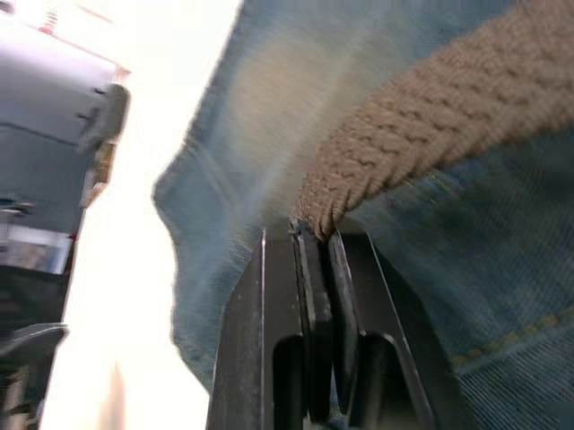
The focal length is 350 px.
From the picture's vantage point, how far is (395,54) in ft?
0.433

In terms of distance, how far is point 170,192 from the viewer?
0.302 metres

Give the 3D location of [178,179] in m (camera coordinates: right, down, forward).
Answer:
(-0.091, -0.027, 0.295)

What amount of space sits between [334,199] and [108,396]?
0.347 meters

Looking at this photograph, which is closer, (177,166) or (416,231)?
(416,231)

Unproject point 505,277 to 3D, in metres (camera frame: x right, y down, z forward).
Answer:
(0.055, 0.016, 0.086)

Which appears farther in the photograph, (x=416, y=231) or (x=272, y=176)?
(x=272, y=176)

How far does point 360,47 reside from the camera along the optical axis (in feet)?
0.490

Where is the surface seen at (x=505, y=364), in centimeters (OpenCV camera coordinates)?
(5.3, 3.7, 8.3)

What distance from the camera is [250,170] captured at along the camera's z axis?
198mm

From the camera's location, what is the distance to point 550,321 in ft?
0.257

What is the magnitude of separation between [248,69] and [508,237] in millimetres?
200

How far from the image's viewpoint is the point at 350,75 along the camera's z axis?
152mm

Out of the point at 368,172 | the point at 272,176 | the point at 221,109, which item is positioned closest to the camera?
the point at 368,172

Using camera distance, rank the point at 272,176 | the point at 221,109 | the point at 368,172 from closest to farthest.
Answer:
the point at 368,172, the point at 272,176, the point at 221,109

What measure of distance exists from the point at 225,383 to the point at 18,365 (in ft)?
0.920

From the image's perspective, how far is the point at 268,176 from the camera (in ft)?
0.583

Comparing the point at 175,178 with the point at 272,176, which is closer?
the point at 272,176

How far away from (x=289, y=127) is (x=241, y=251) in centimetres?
6.7

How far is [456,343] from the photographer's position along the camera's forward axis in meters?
0.090

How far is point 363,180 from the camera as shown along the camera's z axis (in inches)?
2.97

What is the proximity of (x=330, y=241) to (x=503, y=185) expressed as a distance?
0.046 m

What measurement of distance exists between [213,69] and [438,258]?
0.845ft
